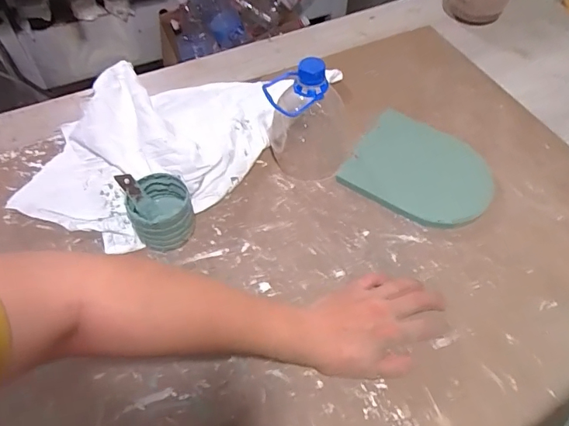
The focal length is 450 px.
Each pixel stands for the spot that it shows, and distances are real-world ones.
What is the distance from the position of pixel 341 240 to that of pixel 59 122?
0.445 m

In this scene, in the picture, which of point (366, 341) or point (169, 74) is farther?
point (169, 74)

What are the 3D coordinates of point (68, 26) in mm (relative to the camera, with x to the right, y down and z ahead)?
(-751, -648, 1548)

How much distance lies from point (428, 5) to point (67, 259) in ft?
2.481

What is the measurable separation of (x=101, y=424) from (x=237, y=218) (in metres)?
0.252

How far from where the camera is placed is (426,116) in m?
0.632

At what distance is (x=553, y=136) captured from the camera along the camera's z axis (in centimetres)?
60.3

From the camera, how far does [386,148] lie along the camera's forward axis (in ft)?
1.858

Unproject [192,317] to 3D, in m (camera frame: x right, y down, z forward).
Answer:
(-0.070, 0.080, 0.339)

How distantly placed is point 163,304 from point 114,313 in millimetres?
36

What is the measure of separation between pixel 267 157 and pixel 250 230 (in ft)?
0.380

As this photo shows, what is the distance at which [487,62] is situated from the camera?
733 mm

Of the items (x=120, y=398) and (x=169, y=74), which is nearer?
(x=120, y=398)

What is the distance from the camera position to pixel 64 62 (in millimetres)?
1617

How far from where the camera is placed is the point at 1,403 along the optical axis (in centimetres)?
40.7

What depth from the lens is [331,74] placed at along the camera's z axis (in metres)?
0.653

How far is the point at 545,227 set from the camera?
524 millimetres

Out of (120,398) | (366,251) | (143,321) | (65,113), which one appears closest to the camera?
(143,321)

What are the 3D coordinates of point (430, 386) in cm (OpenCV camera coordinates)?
(13.9, 16.5, 42.3)

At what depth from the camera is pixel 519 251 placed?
1.676 feet

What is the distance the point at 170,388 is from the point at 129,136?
301 mm

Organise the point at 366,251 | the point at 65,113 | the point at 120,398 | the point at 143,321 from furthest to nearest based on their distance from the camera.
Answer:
the point at 65,113
the point at 366,251
the point at 120,398
the point at 143,321

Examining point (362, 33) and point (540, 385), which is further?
point (362, 33)
